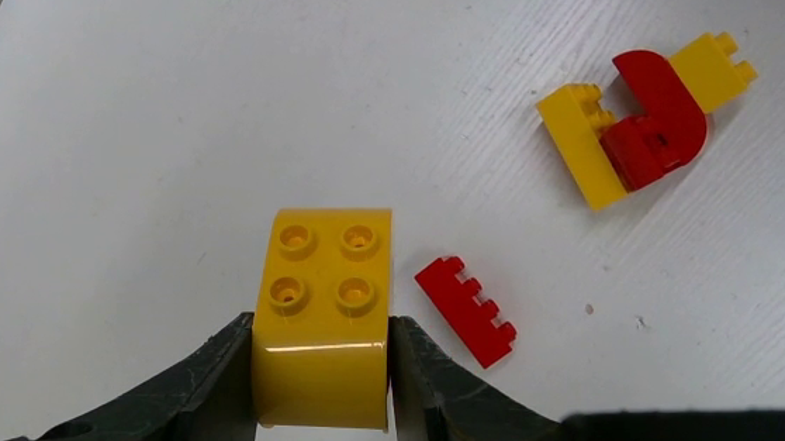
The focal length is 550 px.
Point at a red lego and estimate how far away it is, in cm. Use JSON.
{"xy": [471, 314], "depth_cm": 30.0}
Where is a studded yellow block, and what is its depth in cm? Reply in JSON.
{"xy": [574, 120], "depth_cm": 27.4}
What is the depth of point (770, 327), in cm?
27.9
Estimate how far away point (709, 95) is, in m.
0.250
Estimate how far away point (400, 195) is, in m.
0.339
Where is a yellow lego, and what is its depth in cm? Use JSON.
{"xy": [321, 314], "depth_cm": 13.0}
